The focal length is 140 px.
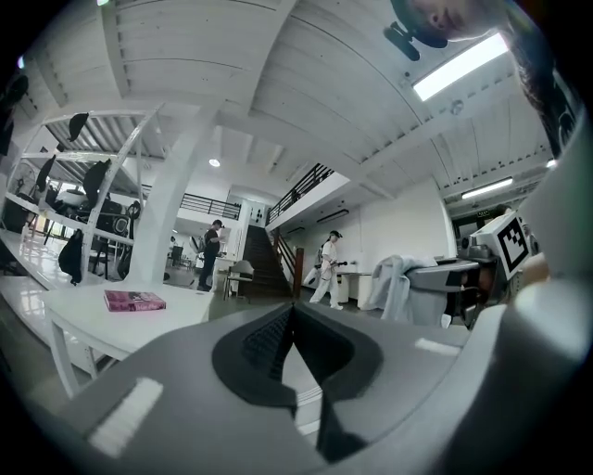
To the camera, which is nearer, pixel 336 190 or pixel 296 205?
pixel 336 190

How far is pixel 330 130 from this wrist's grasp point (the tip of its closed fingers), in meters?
2.264

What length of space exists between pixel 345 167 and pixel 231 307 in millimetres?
2962

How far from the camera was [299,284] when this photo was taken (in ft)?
11.322

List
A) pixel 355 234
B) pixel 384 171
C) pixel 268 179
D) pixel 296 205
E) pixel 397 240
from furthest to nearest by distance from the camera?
pixel 268 179
pixel 296 205
pixel 355 234
pixel 397 240
pixel 384 171

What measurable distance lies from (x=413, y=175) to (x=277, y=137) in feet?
8.813

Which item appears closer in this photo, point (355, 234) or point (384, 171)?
point (384, 171)

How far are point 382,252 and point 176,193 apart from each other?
3.668 m

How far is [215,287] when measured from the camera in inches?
106.70

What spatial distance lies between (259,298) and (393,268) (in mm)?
3172

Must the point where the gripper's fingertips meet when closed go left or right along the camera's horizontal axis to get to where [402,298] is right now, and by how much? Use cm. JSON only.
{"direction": "right", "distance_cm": 13.1}

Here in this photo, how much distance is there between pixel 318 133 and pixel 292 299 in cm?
338.9

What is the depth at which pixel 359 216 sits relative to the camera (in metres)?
3.593

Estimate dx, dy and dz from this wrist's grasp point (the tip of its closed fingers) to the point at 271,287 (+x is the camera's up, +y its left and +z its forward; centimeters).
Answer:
(-134.4, 62.4, 346.6)

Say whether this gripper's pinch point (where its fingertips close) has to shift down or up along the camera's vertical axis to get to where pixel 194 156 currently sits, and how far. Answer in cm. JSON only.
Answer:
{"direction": "up", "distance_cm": 82.8}

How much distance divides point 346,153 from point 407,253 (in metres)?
2.271

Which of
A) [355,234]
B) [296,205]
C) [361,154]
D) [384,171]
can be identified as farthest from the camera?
[296,205]

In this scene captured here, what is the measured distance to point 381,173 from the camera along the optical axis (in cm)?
236.2

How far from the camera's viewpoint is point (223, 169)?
6102mm

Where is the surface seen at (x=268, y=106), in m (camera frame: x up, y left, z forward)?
(1.645, 0.329, 1.393)

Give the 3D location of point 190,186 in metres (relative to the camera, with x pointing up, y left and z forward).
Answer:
(2.271, 4.802, 5.416)

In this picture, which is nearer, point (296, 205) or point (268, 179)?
point (296, 205)

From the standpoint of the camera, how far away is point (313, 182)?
3.903 metres

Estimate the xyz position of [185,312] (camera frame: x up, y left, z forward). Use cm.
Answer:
(-33.9, 47.4, 47.5)

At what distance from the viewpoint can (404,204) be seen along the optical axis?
8.388ft

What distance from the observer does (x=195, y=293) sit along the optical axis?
2.639 feet

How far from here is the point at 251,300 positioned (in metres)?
2.666
